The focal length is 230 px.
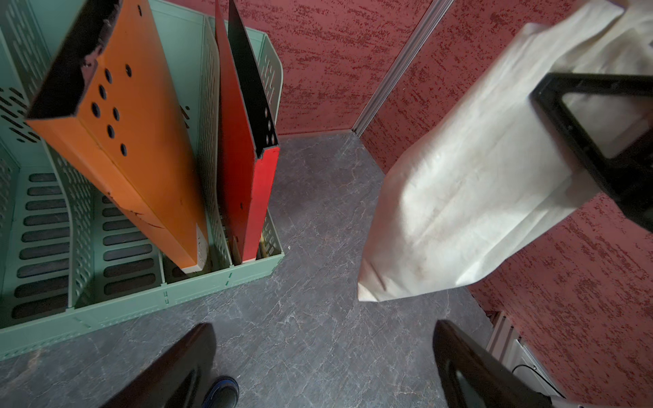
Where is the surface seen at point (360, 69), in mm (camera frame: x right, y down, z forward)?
(103, -355, 656)

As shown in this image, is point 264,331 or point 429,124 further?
point 429,124

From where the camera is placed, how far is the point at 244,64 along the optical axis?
0.225 metres

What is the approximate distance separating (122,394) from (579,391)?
3.250 feet

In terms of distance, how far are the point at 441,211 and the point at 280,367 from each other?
34.4 cm

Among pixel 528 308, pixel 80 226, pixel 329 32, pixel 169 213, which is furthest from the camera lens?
pixel 528 308

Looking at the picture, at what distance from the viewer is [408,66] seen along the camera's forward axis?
71.8 cm

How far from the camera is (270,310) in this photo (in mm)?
404

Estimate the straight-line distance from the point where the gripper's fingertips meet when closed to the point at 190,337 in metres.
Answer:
0.050

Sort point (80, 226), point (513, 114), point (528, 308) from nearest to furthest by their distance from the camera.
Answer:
point (513, 114)
point (80, 226)
point (528, 308)

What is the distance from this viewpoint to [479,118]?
0.518 feet

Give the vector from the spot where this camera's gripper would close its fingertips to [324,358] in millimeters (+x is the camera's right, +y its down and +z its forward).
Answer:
(1, 205, 307)

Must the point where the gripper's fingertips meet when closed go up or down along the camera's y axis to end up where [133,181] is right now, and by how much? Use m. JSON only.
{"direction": "up", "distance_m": 0.064}

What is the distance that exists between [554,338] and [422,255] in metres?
0.748

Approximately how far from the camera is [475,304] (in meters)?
0.655

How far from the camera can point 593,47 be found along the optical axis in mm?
132

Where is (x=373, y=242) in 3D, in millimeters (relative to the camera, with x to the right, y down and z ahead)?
(46, 35, 215)

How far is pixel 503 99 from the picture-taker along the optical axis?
0.496 feet

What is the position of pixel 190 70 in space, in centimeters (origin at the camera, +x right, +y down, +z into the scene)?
(-19.6, -18.1, 33.5)

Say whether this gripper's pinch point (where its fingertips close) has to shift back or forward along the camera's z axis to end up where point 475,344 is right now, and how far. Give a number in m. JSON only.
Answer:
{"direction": "back", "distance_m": 0.017}

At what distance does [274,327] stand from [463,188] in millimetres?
357

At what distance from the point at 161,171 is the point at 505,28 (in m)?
0.757

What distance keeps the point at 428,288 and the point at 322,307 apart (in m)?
0.293

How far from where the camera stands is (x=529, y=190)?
0.163 metres

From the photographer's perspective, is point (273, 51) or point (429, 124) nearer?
point (273, 51)

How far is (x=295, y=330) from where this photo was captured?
0.405 metres
